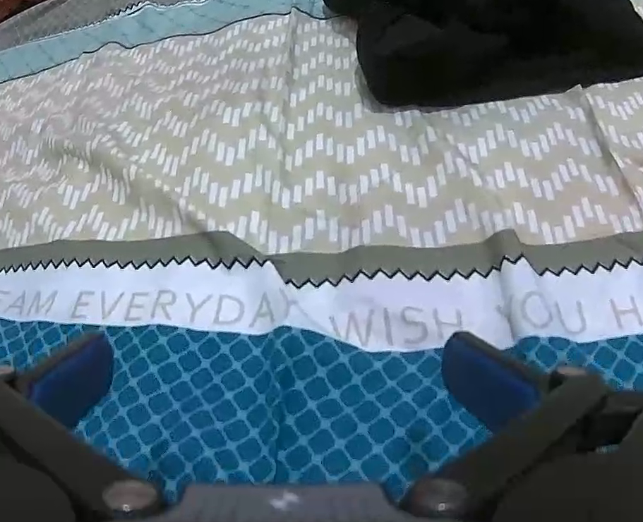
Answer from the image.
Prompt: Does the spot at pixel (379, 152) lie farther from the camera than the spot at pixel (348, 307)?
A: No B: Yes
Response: B

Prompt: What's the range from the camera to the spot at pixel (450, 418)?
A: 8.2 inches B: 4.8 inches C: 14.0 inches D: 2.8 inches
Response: A

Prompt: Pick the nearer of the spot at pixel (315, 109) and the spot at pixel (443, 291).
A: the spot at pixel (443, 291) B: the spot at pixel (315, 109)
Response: A

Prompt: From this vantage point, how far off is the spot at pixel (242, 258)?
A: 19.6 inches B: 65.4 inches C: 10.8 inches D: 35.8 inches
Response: C

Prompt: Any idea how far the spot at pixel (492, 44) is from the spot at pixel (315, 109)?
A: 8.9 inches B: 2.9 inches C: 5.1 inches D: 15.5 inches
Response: C

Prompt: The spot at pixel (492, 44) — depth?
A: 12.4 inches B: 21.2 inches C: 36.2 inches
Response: A

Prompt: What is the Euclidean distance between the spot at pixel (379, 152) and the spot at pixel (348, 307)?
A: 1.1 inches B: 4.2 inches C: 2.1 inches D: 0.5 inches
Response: B

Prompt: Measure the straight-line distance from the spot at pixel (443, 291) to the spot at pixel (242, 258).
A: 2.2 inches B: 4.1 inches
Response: B

